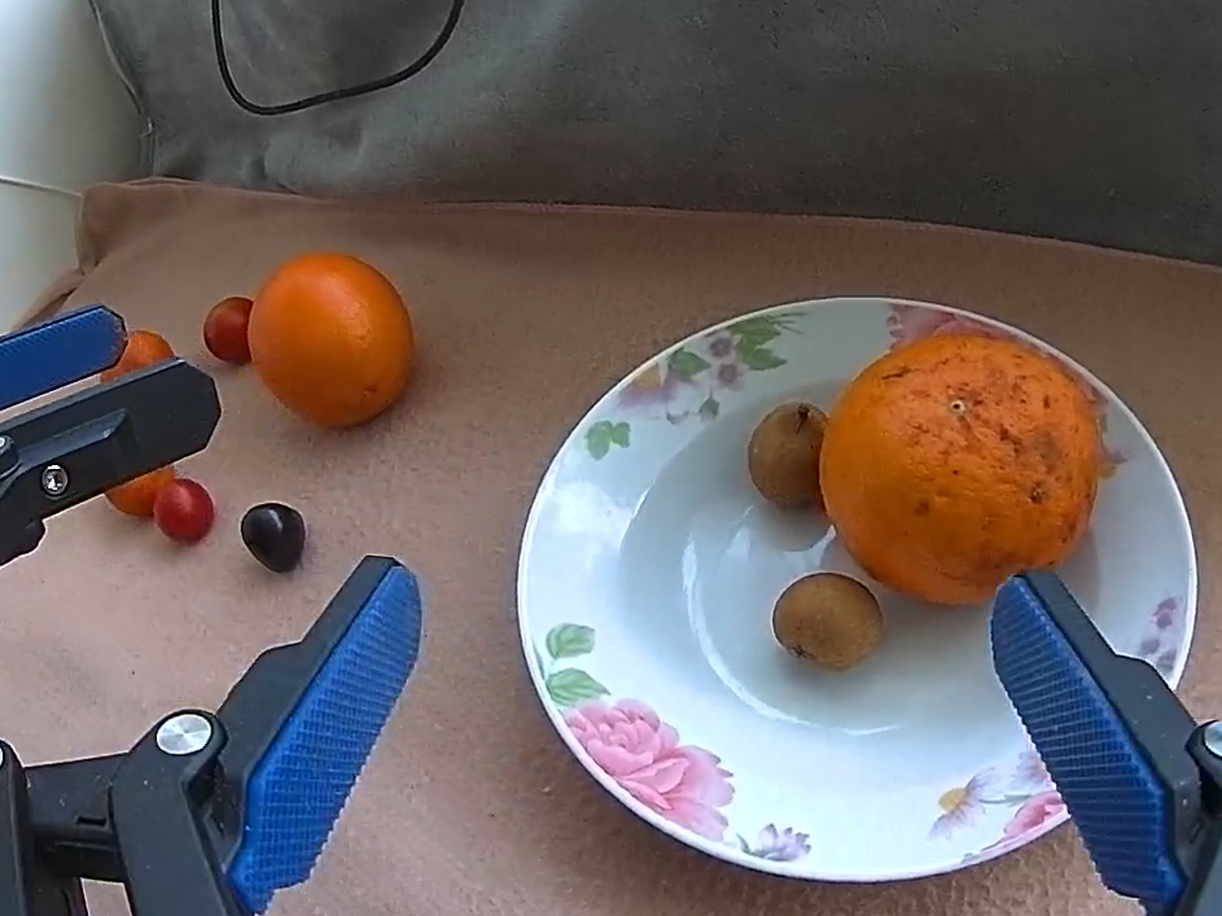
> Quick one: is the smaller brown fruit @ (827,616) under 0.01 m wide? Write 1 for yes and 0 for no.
0
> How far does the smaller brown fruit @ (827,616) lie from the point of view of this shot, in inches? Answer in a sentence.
The smaller brown fruit @ (827,616) is at a depth of 7.4 in.
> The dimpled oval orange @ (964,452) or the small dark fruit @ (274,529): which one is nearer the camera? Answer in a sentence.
Of the dimpled oval orange @ (964,452) and the small dark fruit @ (274,529), the one in front from the camera's view is the dimpled oval orange.
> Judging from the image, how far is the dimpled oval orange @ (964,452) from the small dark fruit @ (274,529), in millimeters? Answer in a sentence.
The direct distance between the dimpled oval orange @ (964,452) and the small dark fruit @ (274,529) works out to 217 mm.
